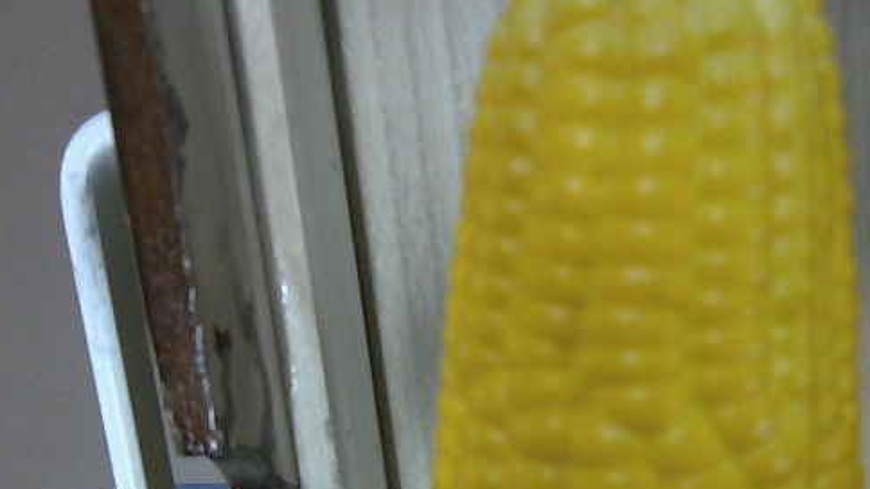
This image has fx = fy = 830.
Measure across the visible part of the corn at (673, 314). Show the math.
Physical span: about 4.4 cm
Opposite edges: (448, 314), (856, 314)
Span in pixels = 856 - 448 = 408 px
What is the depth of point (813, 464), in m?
0.08
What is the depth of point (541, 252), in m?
0.08
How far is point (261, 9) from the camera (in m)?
0.12
